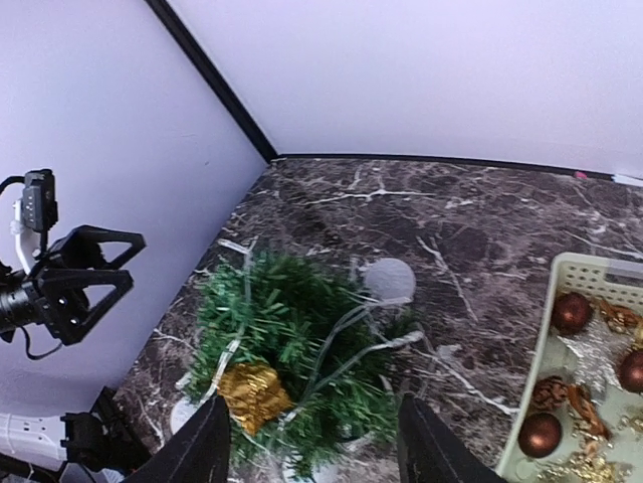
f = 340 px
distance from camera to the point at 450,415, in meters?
0.341 meters.
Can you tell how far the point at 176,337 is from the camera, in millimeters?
632 millimeters.
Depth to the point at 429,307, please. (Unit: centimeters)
43.9 centimeters.
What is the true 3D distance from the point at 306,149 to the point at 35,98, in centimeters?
62.7 centimeters.
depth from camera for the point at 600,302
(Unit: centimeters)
30.1 centimeters.
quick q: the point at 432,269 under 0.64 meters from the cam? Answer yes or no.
Yes.
